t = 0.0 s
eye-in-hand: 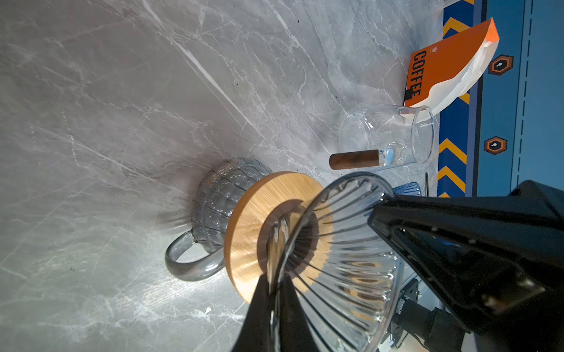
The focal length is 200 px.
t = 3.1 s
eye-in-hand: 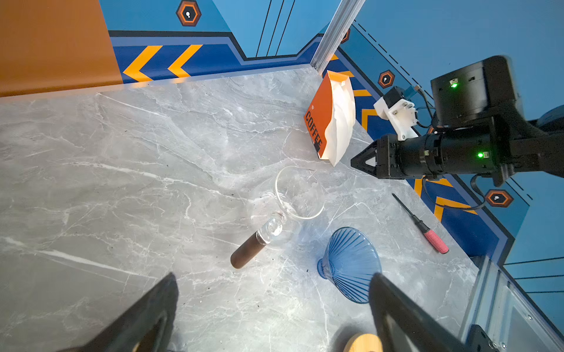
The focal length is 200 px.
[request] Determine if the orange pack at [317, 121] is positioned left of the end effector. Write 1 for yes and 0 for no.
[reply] 0
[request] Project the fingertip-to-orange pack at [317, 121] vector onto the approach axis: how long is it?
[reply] Estimated 40.2 cm.
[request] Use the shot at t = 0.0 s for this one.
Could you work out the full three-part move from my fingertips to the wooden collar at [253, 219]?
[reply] 1.3 cm left, 0.0 cm up and 4.6 cm forward.
